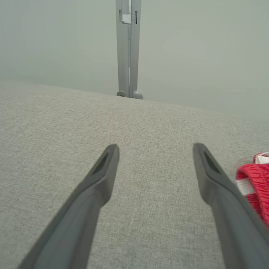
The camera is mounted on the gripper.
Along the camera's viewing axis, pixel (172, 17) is 21.4 in out.
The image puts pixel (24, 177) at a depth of 8.6 in.
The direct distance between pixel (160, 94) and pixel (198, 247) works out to 23.8 in.
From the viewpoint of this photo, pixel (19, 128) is 11.4 in away.
